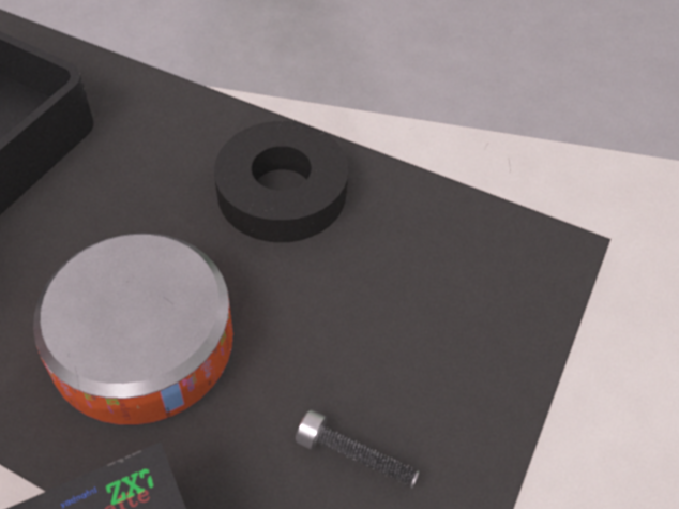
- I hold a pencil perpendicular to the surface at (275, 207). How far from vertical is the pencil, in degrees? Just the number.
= 0
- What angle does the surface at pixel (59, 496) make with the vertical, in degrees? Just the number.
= 90
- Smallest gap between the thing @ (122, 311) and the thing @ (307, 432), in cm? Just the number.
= 4.4
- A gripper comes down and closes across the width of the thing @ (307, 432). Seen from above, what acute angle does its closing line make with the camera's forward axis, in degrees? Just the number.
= 25
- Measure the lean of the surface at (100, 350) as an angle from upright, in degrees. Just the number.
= 90
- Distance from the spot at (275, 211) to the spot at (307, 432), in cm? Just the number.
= 11.7
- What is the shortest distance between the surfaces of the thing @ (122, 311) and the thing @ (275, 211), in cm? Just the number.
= 3.7
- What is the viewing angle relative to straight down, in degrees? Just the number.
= 36
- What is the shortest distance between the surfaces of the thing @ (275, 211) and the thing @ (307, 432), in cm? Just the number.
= 9.9
